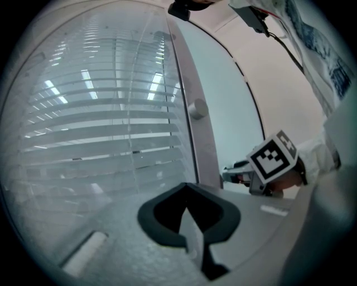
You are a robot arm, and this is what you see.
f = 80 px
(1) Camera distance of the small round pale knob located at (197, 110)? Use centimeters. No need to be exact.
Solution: 12
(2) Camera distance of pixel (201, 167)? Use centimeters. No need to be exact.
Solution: 13
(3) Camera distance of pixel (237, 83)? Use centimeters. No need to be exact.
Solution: 53
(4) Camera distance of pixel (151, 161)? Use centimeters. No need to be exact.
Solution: 11
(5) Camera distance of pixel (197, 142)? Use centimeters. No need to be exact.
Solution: 13
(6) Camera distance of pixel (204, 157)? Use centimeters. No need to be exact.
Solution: 13
